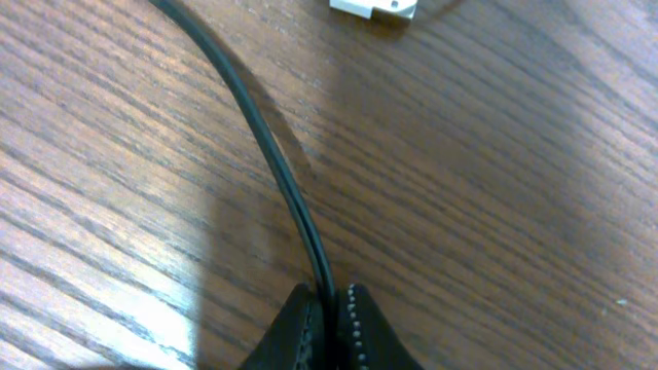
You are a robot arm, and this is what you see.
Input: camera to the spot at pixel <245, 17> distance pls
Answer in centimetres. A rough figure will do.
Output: 10 cm
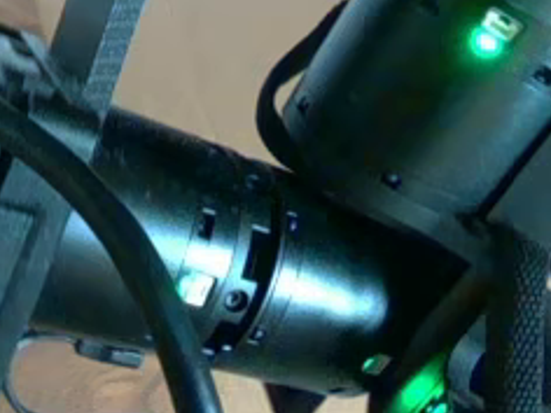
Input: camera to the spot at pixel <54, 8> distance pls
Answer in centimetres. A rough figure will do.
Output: 96 cm
